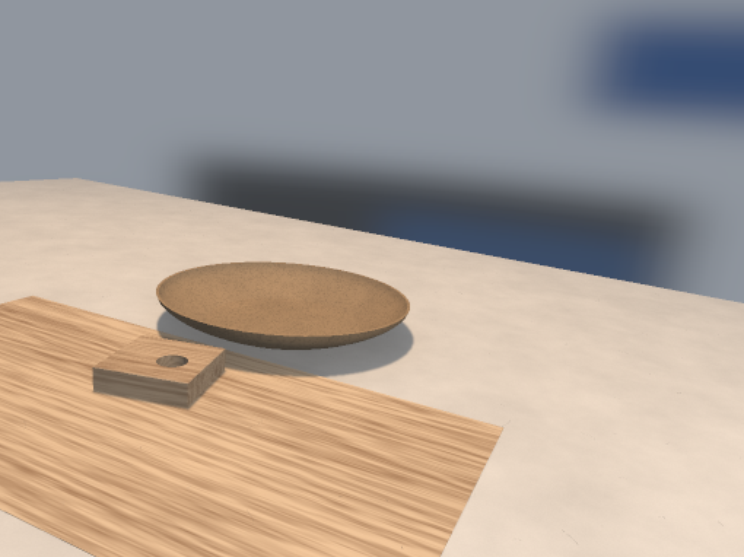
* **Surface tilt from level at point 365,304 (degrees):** 27
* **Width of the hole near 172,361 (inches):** 0.8
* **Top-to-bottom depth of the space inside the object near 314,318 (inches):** 1.1
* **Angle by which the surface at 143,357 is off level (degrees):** 0
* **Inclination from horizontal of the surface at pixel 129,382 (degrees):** 90
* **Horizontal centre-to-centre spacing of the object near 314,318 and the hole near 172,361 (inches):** 6.2
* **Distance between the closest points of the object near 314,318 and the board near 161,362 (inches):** 0.5
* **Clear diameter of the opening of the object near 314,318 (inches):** 8.6
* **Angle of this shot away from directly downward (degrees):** 76
